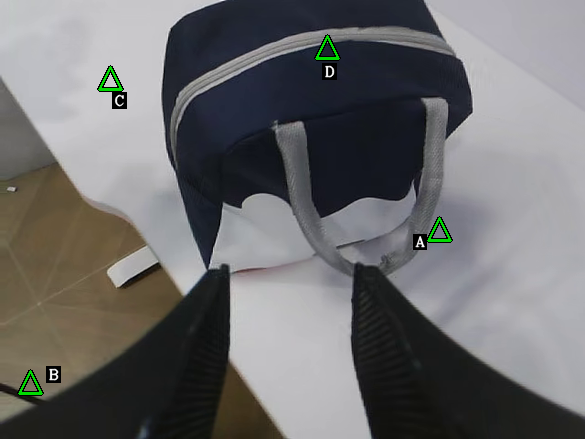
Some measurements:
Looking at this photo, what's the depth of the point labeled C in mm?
Around 569 mm.

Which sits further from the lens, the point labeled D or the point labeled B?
The point labeled B.

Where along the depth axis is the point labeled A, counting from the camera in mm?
Around 486 mm.

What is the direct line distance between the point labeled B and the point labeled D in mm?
Around 1270 mm.

